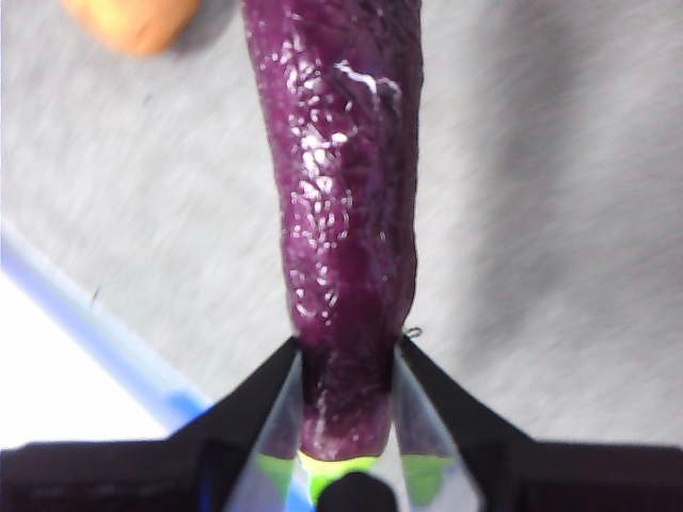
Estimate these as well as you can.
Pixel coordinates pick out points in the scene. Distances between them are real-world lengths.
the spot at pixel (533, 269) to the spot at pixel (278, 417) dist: 14.3 cm
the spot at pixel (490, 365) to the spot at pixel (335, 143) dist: 14.7 cm
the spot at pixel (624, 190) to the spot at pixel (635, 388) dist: 7.9 cm
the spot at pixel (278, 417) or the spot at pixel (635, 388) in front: the spot at pixel (278, 417)
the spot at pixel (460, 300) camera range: 21.4 cm
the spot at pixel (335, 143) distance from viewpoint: 9.7 cm
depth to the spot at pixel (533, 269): 20.3 cm
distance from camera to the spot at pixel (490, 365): 20.9 cm
